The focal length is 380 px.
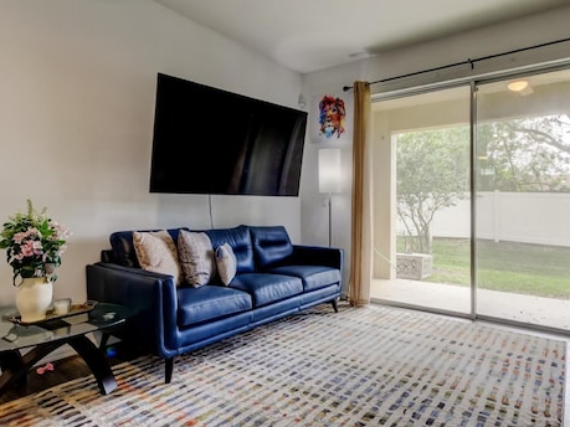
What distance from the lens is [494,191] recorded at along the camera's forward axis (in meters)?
3.52

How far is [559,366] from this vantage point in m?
2.50

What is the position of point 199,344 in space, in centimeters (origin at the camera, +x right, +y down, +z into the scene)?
(-54, 84, 255)

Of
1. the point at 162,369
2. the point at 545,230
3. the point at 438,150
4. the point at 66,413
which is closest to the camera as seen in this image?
the point at 66,413

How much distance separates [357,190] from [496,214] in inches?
55.8

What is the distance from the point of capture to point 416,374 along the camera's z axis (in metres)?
2.44

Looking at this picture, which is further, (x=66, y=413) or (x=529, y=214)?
(x=529, y=214)

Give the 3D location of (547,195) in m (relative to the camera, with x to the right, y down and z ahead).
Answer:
(2.34, -0.16, 3.25)

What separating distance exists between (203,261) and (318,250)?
4.42 ft

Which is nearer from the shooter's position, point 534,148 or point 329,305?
point 534,148

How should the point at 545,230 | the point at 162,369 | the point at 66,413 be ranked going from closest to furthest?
1. the point at 66,413
2. the point at 162,369
3. the point at 545,230

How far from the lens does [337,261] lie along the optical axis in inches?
151

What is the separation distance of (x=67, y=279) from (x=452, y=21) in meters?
3.85

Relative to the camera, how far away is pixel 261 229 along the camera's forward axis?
397 centimetres

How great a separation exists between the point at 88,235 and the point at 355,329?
227 cm

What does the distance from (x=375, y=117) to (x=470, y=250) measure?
1.86m

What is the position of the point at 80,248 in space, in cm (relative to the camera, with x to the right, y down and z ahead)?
(-147, 25, 290)

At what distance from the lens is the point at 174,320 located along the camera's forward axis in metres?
2.38

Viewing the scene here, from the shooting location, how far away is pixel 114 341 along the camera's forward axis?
9.80 ft

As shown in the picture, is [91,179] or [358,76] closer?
[91,179]

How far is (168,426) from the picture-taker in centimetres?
195

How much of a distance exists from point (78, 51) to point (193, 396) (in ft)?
8.19

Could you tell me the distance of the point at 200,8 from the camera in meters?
3.37
